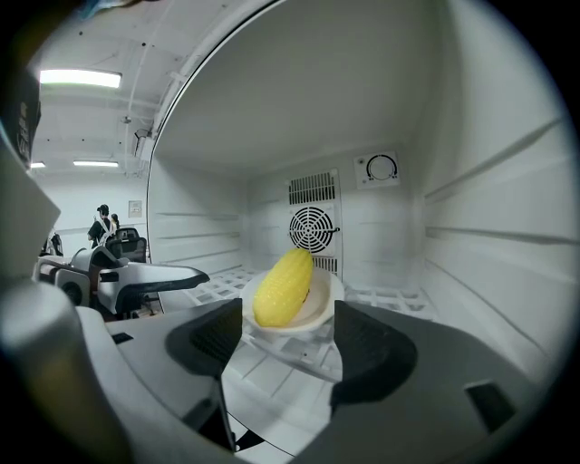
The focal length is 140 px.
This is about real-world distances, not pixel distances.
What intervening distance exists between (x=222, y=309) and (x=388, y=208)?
0.230m

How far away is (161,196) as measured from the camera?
0.176 m

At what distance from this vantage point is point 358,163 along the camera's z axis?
19.0 centimetres

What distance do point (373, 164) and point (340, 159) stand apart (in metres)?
0.055

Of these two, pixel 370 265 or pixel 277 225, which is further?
pixel 277 225

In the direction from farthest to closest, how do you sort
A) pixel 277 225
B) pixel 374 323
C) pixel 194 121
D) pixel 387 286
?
pixel 277 225
pixel 387 286
pixel 194 121
pixel 374 323

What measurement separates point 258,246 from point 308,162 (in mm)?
207

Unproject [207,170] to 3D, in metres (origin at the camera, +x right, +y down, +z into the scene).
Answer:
(-0.159, -0.124, 0.237)

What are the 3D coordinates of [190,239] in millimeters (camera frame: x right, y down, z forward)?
(-177, 12, 222)

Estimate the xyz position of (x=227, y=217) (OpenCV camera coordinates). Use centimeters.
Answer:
(-13.3, -3.6, 29.0)

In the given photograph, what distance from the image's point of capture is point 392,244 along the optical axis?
6.88 inches

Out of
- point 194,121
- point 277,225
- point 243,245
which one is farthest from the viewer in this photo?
point 243,245

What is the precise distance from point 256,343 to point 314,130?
24.2 centimetres

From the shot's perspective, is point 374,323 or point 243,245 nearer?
point 374,323

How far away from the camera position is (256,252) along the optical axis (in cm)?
31.9

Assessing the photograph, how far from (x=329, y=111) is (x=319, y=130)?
35mm

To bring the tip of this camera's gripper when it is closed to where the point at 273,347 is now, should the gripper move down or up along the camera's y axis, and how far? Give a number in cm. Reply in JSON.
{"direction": "down", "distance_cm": 3.5}

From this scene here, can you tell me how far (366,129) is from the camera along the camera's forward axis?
13.9cm

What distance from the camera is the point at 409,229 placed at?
160mm

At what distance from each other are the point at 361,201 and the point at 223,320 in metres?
0.222

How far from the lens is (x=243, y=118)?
129 millimetres

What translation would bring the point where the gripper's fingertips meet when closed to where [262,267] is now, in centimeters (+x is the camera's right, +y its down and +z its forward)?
(-5.0, 2.8, 20.4)

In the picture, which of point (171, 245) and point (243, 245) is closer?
point (171, 245)

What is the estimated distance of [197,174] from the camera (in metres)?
0.223

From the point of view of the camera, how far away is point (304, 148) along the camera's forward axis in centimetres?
19.9

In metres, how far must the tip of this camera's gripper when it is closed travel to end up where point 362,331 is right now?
0.067

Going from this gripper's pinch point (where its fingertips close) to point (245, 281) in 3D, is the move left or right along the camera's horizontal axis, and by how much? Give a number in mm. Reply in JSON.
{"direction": "left", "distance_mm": 68}
